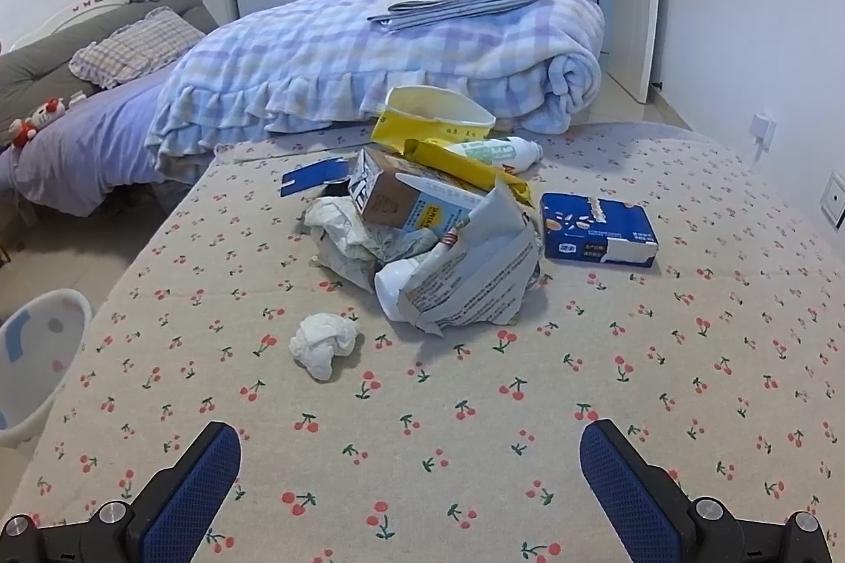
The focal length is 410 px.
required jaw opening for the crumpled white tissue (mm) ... 38
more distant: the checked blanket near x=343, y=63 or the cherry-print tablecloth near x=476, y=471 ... checked blanket
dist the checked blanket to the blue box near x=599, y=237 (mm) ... 359
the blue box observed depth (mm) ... 276
